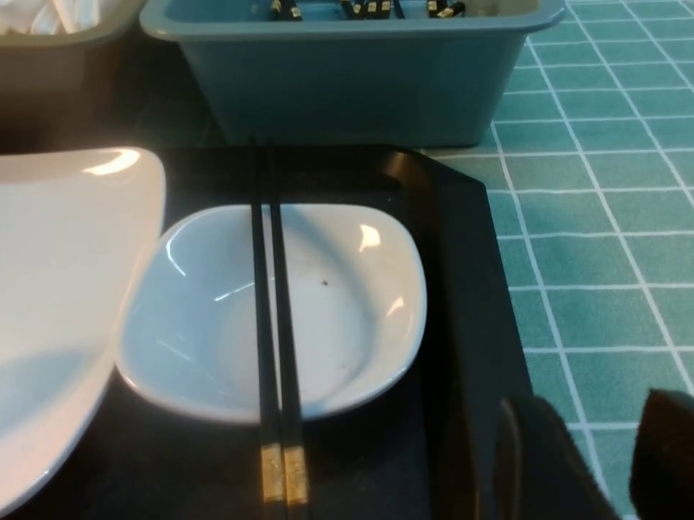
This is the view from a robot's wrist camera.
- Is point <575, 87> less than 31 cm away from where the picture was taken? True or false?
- false
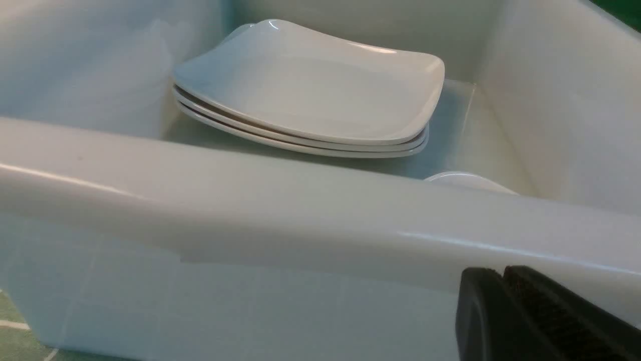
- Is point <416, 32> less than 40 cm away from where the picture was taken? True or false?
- false
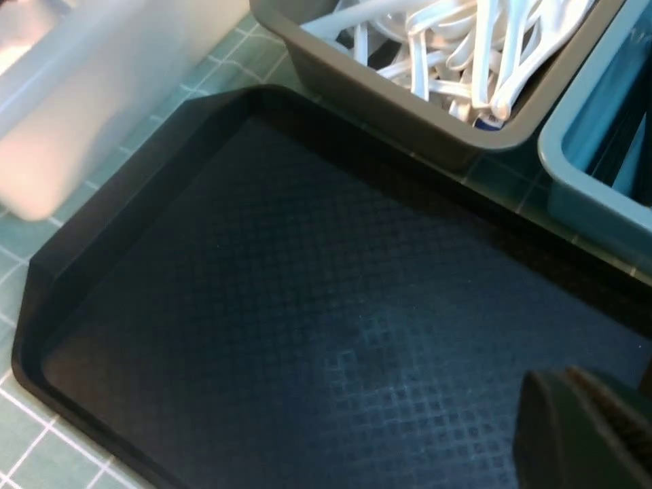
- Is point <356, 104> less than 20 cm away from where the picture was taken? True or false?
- false
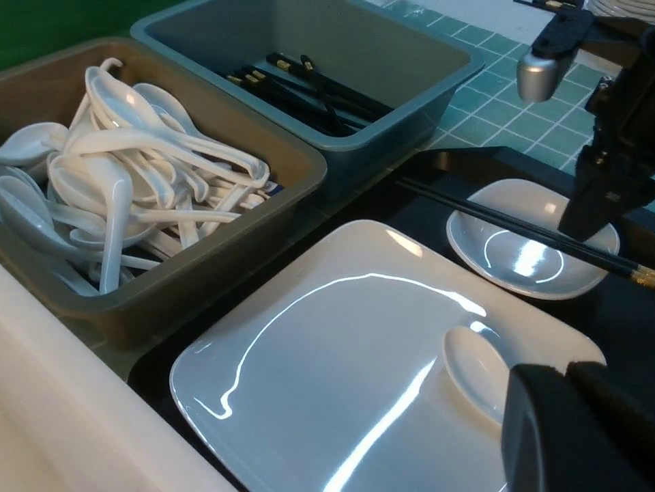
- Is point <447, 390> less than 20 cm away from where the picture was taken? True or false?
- false
